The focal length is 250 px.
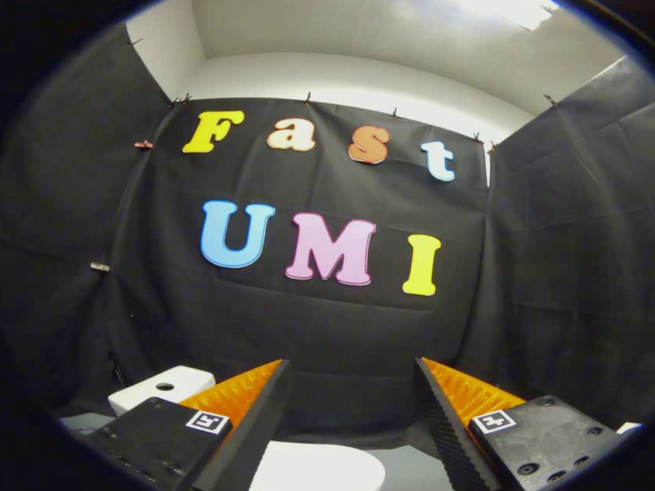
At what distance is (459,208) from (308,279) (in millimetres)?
830

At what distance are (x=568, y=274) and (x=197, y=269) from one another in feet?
4.729

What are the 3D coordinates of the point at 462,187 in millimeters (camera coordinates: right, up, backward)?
(682, 356, -1144)

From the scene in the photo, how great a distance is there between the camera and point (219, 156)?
1097 millimetres

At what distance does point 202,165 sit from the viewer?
1.078m

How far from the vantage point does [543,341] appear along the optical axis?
61.5 cm

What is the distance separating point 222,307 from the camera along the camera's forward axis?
37.46 inches

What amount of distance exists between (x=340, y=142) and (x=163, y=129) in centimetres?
104.4

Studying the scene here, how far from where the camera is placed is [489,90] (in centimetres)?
156.2

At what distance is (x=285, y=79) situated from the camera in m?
1.293

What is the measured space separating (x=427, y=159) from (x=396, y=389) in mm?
1313

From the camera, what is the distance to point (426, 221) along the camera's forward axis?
3.692 ft

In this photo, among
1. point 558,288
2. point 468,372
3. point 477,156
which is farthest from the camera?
point 477,156

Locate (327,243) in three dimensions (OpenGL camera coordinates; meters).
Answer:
(-0.001, 0.010, -1.069)

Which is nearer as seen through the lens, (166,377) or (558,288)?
(166,377)

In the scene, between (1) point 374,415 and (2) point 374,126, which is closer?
(1) point 374,415

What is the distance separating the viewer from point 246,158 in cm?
110.8

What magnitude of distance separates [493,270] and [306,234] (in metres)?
0.885

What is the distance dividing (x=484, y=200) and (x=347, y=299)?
91.2cm

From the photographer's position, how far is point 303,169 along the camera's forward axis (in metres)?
1.130

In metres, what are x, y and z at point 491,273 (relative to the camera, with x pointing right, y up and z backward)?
(0.766, -0.148, -1.013)

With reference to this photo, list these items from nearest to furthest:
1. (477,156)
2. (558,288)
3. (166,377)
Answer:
(166,377)
(558,288)
(477,156)
